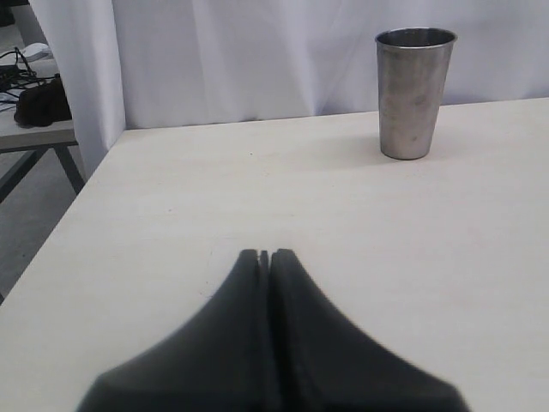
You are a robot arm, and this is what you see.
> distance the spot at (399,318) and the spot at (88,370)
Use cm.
Roughly 23.7 cm in a straight line.
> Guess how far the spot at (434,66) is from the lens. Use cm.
Close to 46.7 cm.
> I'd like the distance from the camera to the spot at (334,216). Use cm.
Around 44.9 cm.
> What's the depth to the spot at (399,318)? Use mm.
About 331 mm.
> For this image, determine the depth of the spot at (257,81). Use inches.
Roughly 25.5 in.
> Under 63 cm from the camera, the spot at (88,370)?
Yes.
